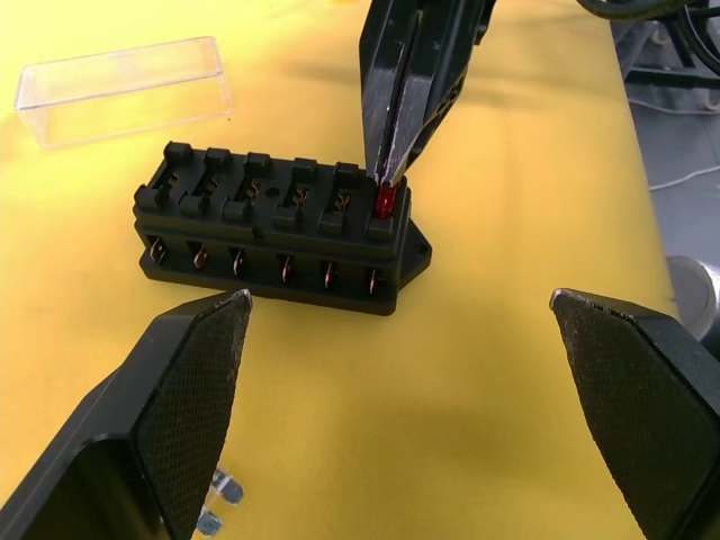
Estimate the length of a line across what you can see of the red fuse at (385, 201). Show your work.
True size ~ 1.1 cm
Edges: (381, 219), (389, 186)
Size in the image = sqrt((389 - 381)**2 + (219 - 186)**2) = 34 px
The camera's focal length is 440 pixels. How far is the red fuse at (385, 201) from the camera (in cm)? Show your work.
Distance from the camera = focal length * true size / size in the image = 440 * 1.1 / 34 = 14.2 cm
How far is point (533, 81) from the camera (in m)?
0.234
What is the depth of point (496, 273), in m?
0.164
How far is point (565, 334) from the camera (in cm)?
9.8
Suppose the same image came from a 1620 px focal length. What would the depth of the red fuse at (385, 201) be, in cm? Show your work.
Distance from the camera = focal length * true size / size in the image = 1620 * 1.1 / 34 = 52.4 cm
